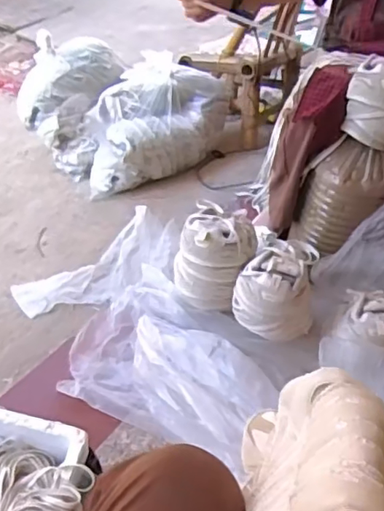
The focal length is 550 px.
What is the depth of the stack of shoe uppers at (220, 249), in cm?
117.7
